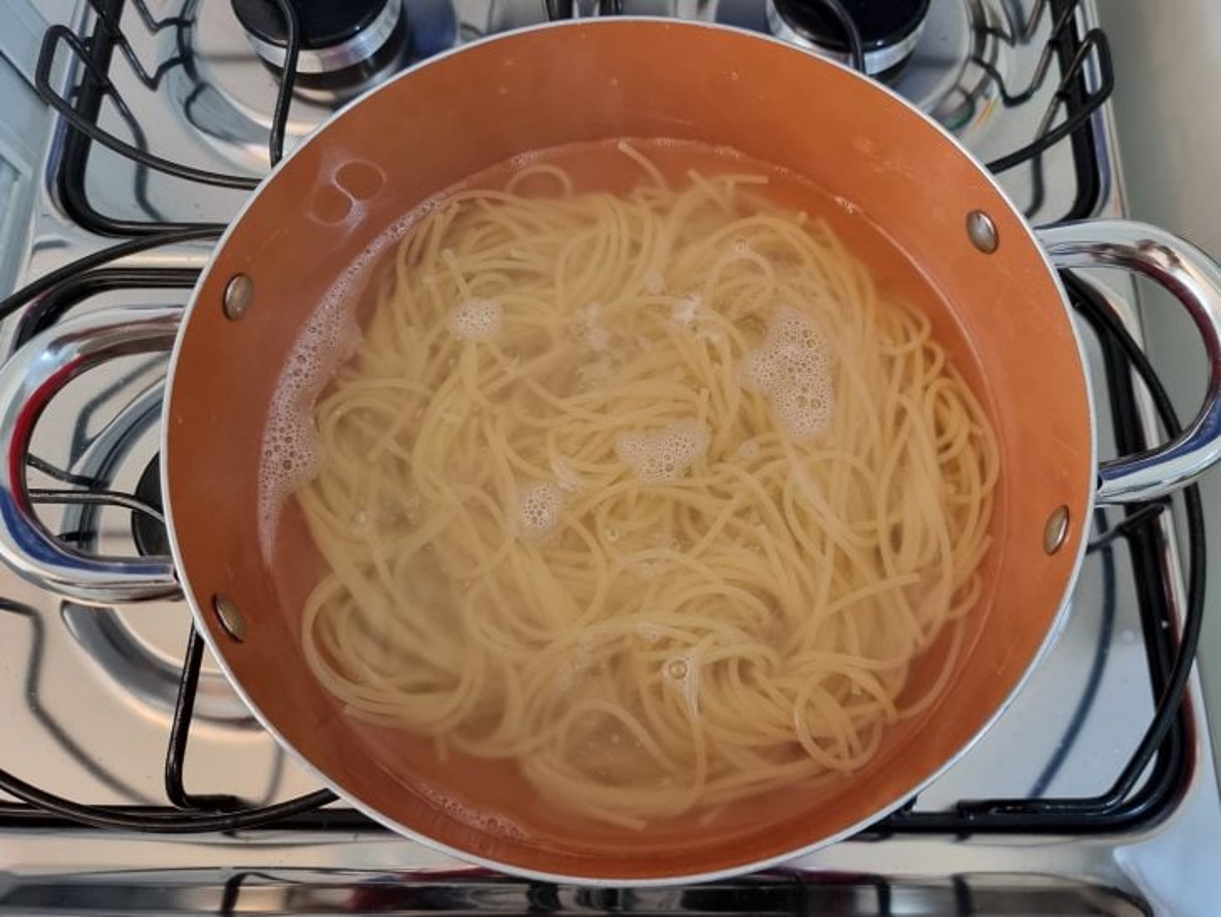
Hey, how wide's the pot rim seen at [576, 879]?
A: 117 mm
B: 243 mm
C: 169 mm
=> B: 243 mm
